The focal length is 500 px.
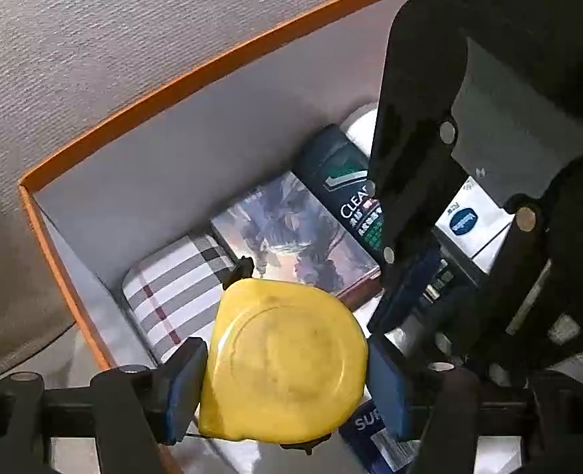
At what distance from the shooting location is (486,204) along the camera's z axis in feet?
0.908

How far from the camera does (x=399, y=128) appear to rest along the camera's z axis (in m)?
0.161

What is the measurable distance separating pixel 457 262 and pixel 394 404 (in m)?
0.140

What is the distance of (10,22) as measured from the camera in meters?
0.199

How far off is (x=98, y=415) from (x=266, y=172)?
219 mm

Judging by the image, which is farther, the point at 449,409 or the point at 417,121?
the point at 417,121

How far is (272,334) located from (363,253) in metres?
0.124

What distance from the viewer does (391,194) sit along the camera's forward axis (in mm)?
176

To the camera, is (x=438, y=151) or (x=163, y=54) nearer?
(x=438, y=151)

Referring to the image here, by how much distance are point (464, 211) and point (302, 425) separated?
0.185m

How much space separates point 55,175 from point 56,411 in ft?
0.452

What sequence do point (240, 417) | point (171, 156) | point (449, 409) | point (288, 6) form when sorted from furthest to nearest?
point (288, 6) → point (171, 156) → point (240, 417) → point (449, 409)

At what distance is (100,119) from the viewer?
0.814 ft

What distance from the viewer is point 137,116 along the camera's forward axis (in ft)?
0.684

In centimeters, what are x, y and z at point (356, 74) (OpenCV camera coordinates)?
(3.8, -9.5, 28.0)

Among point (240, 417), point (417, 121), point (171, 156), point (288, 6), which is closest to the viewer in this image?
point (240, 417)

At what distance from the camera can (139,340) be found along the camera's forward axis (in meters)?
0.249

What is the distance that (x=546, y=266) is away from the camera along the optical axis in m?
0.118

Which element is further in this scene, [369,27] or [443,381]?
[369,27]

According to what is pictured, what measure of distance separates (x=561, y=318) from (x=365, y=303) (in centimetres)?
15.1

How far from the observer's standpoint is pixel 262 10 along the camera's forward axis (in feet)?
0.889

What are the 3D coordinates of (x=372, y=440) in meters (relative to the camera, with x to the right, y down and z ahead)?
(0.037, 0.092, 0.212)

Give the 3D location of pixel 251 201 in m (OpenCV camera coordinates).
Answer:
(-0.022, -0.020, 0.278)
